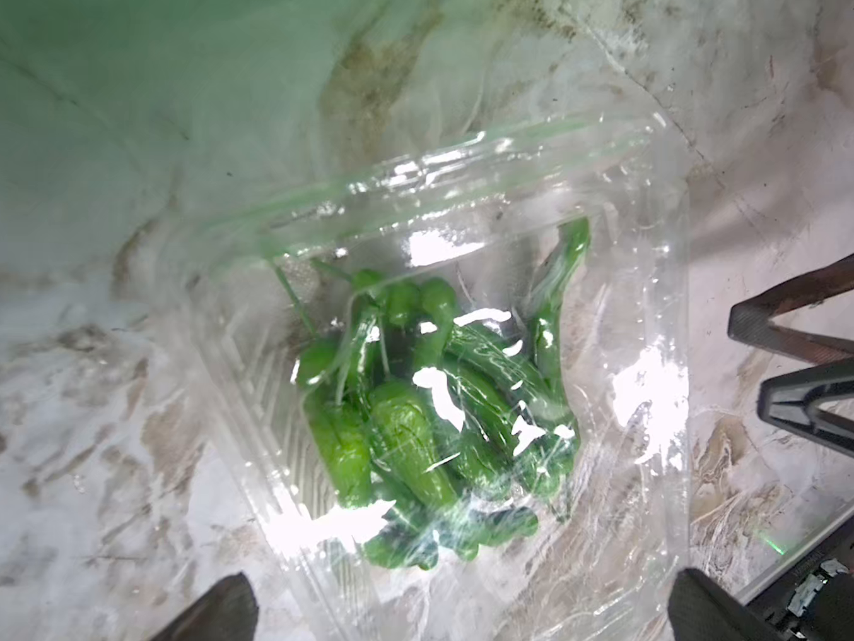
In gripper-forward terms, how far away is the clamshell box @ (640, 254) from the tips? (in cm) No need to be exact.
About 13 cm along the axis.
Which way is the clamshell box @ (640, 254) from the fingertips, left or right, and how far? (in cm) No need to be exact.
Roughly 8 cm to the right for the clamshell box @ (640, 254).
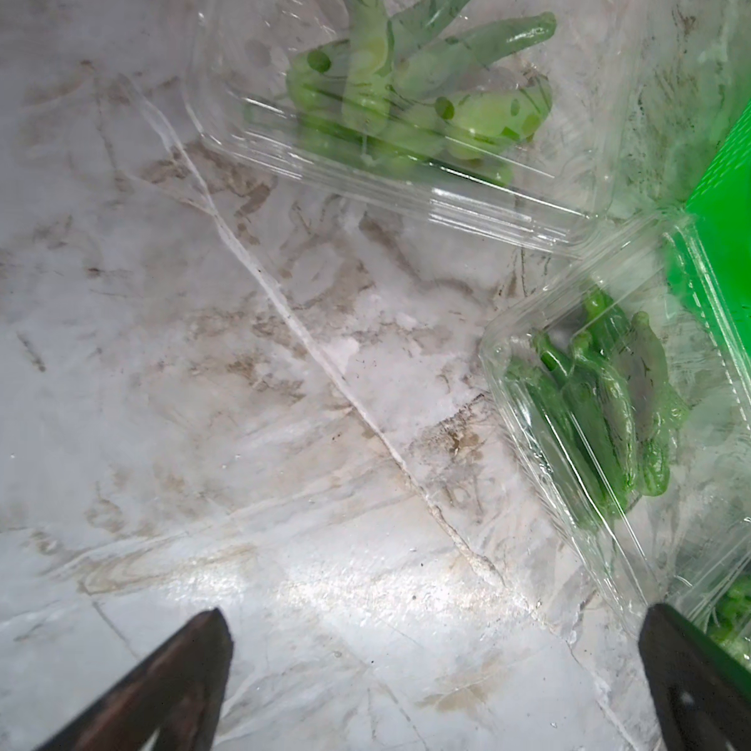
In gripper-forward terms, how far away is the containers @ (414, 195) from the tips? (in cm) No need to be exact.
About 18 cm along the axis.
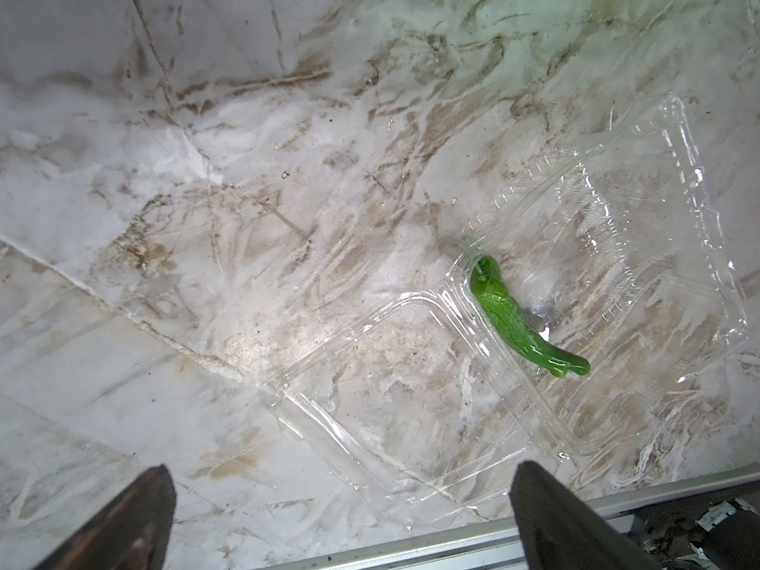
In gripper-forward terms, how far away is the aluminium rail @ (391, 551) from the tips? (in cm) No need to be exact.
About 11 cm along the axis.
